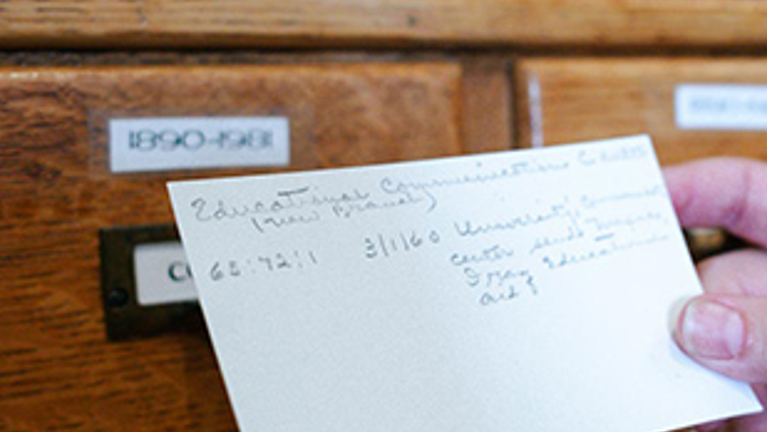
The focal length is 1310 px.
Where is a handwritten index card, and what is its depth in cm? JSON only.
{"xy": [445, 316], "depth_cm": 30.8}
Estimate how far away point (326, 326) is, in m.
0.29
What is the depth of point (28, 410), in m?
0.38
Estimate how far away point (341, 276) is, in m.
0.30
